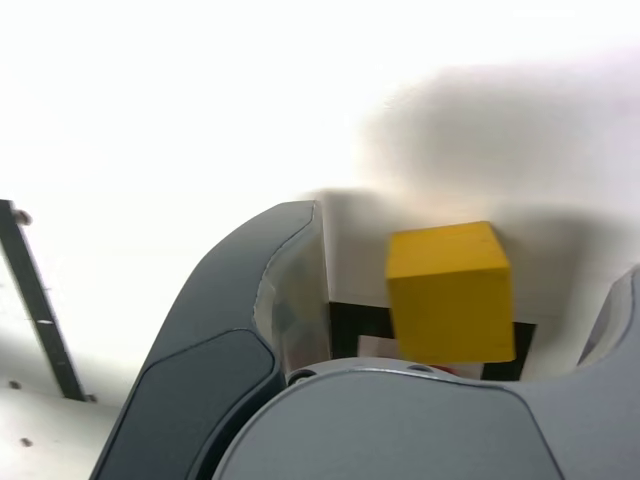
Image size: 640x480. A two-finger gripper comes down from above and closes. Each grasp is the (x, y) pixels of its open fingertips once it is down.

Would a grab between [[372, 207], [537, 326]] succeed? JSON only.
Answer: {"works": true}

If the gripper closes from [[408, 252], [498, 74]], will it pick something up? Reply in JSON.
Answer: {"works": false, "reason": "finger_hits_object"}

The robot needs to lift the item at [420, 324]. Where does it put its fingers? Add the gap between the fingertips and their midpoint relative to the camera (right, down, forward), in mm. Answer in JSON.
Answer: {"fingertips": [[369, 286], [527, 269]], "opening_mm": 64, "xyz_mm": [54, 16, 164]}

